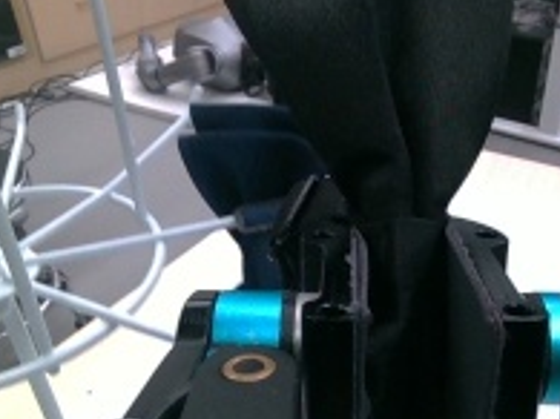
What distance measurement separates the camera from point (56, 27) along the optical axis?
9.007 feet

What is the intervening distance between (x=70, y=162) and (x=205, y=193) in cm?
207.7

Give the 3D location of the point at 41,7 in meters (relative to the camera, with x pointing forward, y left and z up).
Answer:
(2.668, 0.957, 0.817)

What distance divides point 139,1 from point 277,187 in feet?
10.055

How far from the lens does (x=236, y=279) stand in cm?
52.3

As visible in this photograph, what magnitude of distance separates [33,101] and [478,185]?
7.827ft

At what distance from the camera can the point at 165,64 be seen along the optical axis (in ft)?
9.007

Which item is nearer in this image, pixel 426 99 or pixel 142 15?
pixel 426 99

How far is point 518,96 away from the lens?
6.971 feet

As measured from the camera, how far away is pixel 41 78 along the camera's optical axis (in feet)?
9.097

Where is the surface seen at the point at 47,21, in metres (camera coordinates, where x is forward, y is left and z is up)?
(2.707, 0.948, 0.771)

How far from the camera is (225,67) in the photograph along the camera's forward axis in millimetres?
2405

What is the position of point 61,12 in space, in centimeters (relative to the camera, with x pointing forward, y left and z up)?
(274.8, 90.4, 82.0)

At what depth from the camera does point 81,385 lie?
1.413ft

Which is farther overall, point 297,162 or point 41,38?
point 41,38

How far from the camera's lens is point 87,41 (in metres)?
2.888

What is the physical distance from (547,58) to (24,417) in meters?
2.015

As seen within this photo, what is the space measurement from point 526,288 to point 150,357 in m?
0.291

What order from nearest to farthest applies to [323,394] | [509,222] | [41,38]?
[323,394], [509,222], [41,38]

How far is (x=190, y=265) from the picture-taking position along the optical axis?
557mm

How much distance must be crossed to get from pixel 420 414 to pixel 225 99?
245.5 centimetres

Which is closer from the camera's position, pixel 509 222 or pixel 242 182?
pixel 242 182

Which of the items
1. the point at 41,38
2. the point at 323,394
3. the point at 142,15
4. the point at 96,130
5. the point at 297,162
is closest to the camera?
the point at 323,394
